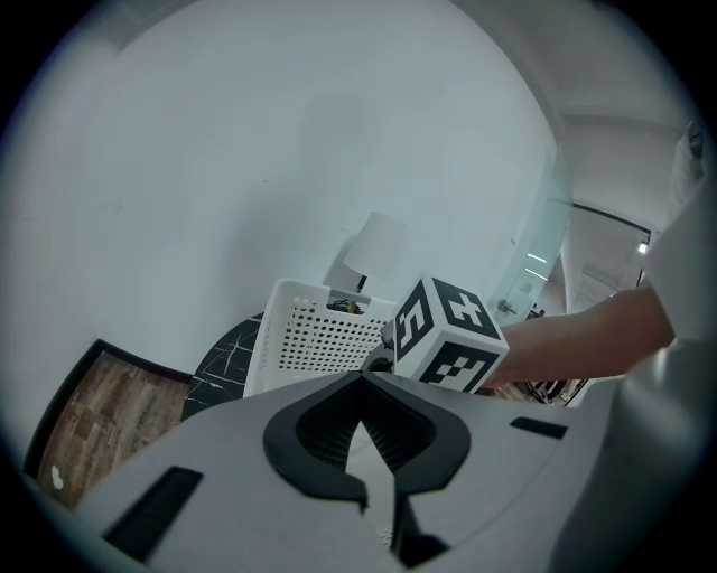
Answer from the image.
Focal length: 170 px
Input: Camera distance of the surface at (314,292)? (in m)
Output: 0.270
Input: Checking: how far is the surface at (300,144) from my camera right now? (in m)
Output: 0.407
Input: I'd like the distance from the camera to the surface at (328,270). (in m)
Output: 0.612
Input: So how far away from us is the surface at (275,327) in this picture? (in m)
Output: 0.261
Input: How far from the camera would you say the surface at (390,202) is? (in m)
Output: 0.566
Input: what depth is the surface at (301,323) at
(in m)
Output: 0.283
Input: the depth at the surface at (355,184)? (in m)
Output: 0.509
